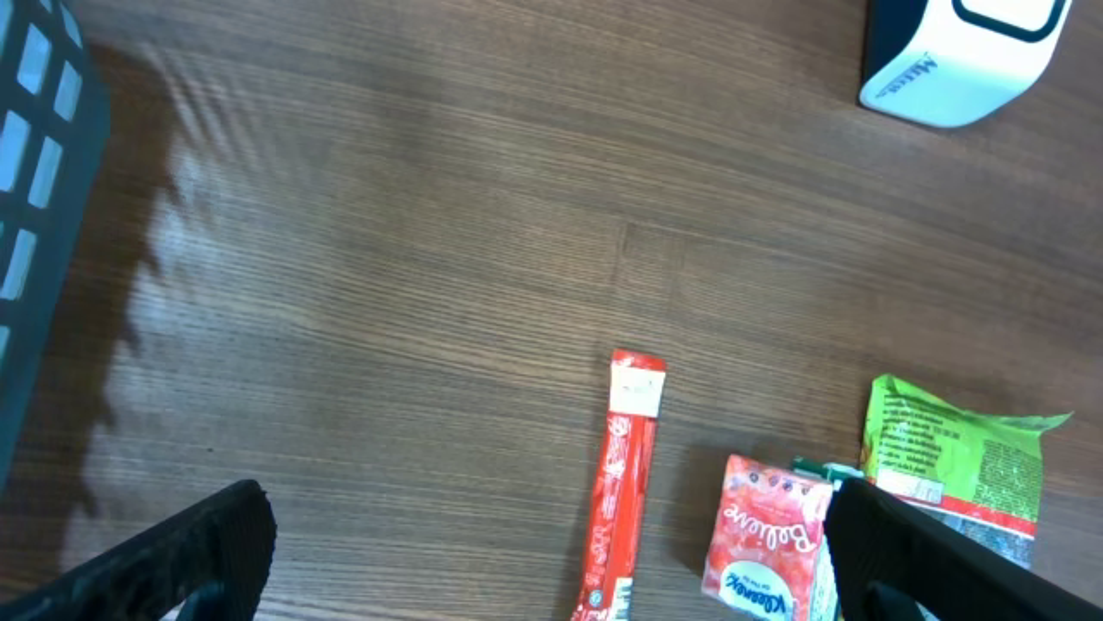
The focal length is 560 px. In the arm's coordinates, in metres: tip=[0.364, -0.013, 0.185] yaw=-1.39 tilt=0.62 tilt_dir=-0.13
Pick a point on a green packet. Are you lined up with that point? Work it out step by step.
Green packet: at (952, 457)
Going straight down, the gripper lands at: (468, 425)
Gap right in the image ≈ 0.273 m
Gap up in the image ≈ -0.019 m
Image right, in the arm's axes = (cos(yaw), sin(yaw)) = (cos(-1.39), sin(-1.39)) = (0.180, -0.984)
Image up, in the arm's axes = (-sin(yaw), cos(yaw)) = (0.984, 0.180)
Move = gap right × image right + gap up × image up = 0.273 × (0.180, -0.984) + (-0.019) × (0.984, 0.180) = (0.030, -0.272) m
New position = tip + move = (0.364, -0.013) + (0.030, -0.272) = (0.394, -0.285) m
Length of the move = √(0.030² + (-0.272)²) = 0.274 m
Lined up (within 0.02 m)? 0.274 ≥ 0.02, so no
